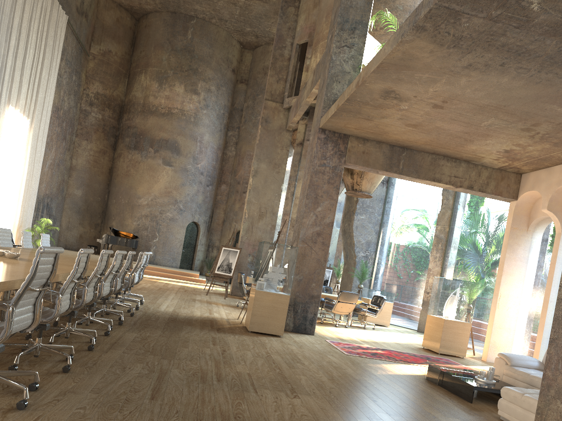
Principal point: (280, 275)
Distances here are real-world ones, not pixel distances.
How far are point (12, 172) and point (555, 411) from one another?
1612cm

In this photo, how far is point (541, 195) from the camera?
29.5 feet

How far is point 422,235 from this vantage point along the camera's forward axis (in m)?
32.5

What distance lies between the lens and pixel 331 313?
15.5 metres

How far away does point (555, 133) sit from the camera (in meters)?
7.22

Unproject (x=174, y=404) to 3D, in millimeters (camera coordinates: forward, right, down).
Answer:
(3609, -799, 964)

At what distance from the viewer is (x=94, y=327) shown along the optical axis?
20.0ft

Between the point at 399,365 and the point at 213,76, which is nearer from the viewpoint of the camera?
the point at 399,365

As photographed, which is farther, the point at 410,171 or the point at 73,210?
the point at 73,210

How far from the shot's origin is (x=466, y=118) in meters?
7.25

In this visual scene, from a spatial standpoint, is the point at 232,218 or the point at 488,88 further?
the point at 232,218

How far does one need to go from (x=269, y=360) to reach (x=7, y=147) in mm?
12363

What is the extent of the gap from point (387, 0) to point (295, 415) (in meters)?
11.7

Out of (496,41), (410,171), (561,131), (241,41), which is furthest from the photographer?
(241,41)

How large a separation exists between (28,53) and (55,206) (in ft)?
22.6

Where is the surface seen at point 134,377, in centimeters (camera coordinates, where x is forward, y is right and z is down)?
(414, -126, 88)

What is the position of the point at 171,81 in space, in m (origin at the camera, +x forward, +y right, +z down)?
(21.46, -4.87, -8.65)

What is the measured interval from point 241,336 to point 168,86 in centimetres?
1743

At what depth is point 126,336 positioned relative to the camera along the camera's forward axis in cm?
585

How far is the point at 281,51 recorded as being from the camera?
52.0 ft

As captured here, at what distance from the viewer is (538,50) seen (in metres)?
5.04

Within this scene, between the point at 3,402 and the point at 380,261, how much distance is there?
27.2 m

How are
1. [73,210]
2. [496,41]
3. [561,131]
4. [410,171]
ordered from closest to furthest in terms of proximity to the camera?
[496,41] < [561,131] < [410,171] < [73,210]
